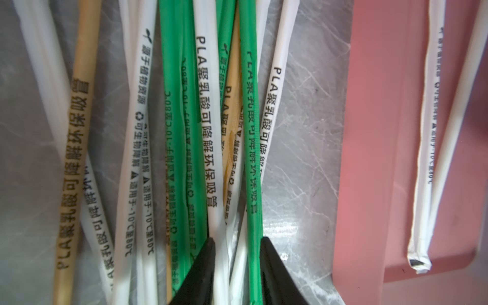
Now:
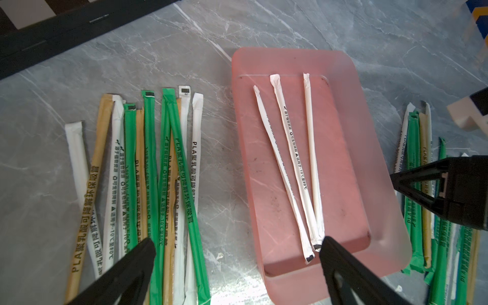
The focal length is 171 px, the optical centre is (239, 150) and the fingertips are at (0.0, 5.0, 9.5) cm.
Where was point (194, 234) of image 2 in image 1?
[256, 228]
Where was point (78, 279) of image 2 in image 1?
[71, 278]
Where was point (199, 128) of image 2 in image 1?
[288, 41]
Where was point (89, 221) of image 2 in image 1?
[80, 186]
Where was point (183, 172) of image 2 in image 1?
[252, 124]
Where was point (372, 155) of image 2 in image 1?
out of view
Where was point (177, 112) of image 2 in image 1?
[254, 0]
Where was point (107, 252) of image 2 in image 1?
[122, 244]
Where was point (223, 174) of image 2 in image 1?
[309, 136]
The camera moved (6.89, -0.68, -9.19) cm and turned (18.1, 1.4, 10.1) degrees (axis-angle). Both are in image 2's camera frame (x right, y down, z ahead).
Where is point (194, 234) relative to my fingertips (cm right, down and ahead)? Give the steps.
In image 1: (256, 228)
Lens distortion: small
Without the rotation = (256, 228) rotated by (-18.1, -1.4, -10.1) degrees = (277, 301)
Parallax in x = 277 - 194 = 83 px
Pixels from centre = 277 - 239 = 38 px
Depth = (focal length * move right - pixels from centre * move ahead) / parallax = (171 * 6.89 - 38 * (-9.19)) / 83 = (1178.19 - (-349.22)) / 83 = 1527.41 / 83 = 18.4 cm
Right of the camera: about -4.9 cm
Down from the camera: about 8.5 cm
Offset = (right, down, depth) - fingertips = (-4.9, 8.5, 18.4) - (0.0, 5.0, 9.5) = (-4.9, 3.5, 8.9) cm
Between the fingers? no
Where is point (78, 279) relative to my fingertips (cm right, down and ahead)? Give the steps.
In image 1: (71, 278)
Lens distortion: small
Without the rotation = (71, 278) rotated by (-18.1, -1.4, -10.1) degrees = (27, 450)
Parallax in y = 450 - 279 = 171 px
Pixels from centre = 450 - 150 = 300 px
Depth = (focal length * move down - pixels from centre * move ahead) / parallax = (171 * (-0.68) - 300 * (-9.19)) / 171 = (-116.28 - (-2757)) / 171 = 2640.72 / 171 = 15.4 cm
Right of the camera: about -14.6 cm
Down from the camera: about 11.0 cm
Offset = (right, down, depth) - fingertips = (-14.6, 11.0, 15.4) - (0.0, 5.0, 9.5) = (-14.6, 6.0, 5.9) cm
Between the fingers? no
